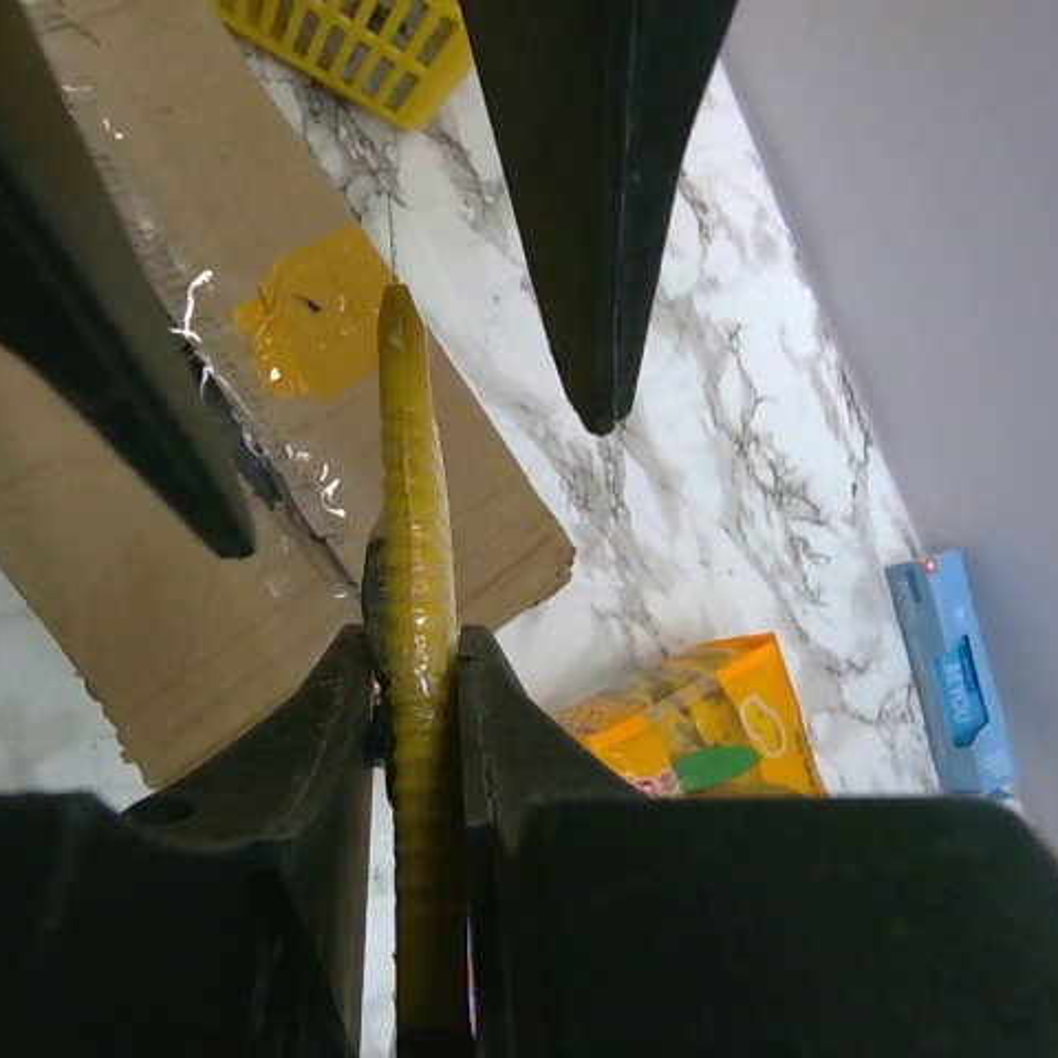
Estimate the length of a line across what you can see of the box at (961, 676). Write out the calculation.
Real size ≈ 5.0 cm
Edge pixels: (918, 688), (990, 669)
Apparent size = √((990 - 918)² + (688 - 669)²) = 74 px
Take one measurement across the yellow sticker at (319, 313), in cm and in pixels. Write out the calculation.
Real size ≈ 4.8 cm
Edge pixels: (289, 253), (353, 381)
Apparent size = √((353 - 289)² + (381 - 253)²) = 143 px
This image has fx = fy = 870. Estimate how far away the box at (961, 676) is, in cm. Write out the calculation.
Distance = focal length × real size / apparent size = 870 × 5.0 / 74 = 58.8 cm
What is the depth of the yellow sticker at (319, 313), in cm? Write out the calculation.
Distance = focal length × real size / apparent size = 870 × 4.8 / 143 = 29.2 cm
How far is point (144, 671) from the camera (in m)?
0.25
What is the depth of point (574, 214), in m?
0.09
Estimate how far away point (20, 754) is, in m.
0.40
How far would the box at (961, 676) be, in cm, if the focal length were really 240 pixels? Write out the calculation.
Distance = focal length × real size / apparent size = 240 × 5.0 / 74 = 16.2 cm
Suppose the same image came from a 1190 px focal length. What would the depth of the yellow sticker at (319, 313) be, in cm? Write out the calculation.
Distance = focal length × real size / apparent size = 1190 × 4.8 / 143 = 39.9 cm
